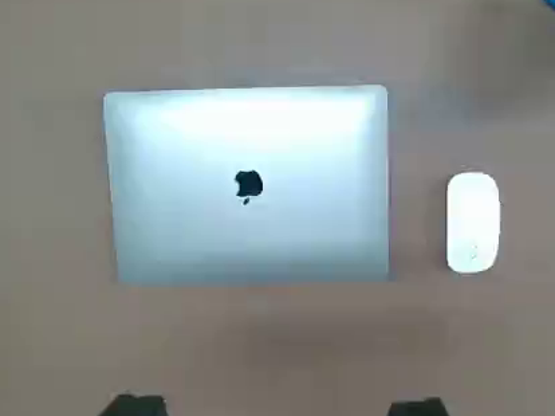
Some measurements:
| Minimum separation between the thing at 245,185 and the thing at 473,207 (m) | 0.064 |
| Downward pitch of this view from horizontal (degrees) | 84 |
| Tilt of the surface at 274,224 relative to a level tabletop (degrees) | 1 |
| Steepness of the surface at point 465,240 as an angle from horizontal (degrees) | 3 |
